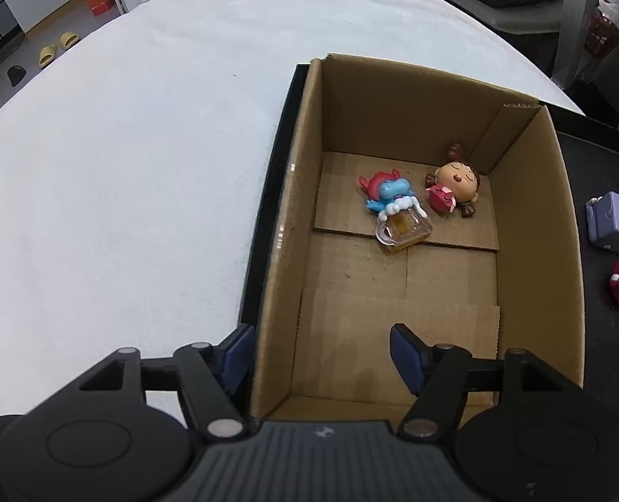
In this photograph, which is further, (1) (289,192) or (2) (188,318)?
(2) (188,318)

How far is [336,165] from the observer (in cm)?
25.0

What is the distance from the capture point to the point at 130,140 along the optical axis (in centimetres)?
29.4

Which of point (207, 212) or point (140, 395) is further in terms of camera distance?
point (207, 212)

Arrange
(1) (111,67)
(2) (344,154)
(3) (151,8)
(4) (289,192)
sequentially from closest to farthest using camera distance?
(4) (289,192)
(2) (344,154)
(1) (111,67)
(3) (151,8)

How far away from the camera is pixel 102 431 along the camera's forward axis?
0.168ft

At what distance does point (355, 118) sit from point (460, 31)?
266mm

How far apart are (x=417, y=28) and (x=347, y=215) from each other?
0.935 ft

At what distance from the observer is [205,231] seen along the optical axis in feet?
0.821

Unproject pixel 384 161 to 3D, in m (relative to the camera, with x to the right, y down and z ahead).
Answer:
(0.059, -0.070, 0.250)

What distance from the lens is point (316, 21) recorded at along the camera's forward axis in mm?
343

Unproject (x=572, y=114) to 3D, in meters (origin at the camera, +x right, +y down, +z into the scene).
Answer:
(0.263, -0.138, 0.236)

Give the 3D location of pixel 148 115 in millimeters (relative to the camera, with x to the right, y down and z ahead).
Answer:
(-173, -143, 305)

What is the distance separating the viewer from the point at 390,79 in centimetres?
17.9

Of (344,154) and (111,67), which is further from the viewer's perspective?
(111,67)

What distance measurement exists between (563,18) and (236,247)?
58.1cm

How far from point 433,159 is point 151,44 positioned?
1.319 ft

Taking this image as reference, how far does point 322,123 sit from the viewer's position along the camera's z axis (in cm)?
21.9

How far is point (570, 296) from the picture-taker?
0.430ft

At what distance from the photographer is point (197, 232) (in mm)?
251

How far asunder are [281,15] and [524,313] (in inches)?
16.69

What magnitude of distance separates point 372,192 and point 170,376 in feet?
0.585

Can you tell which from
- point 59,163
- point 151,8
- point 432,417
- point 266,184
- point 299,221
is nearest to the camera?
point 432,417
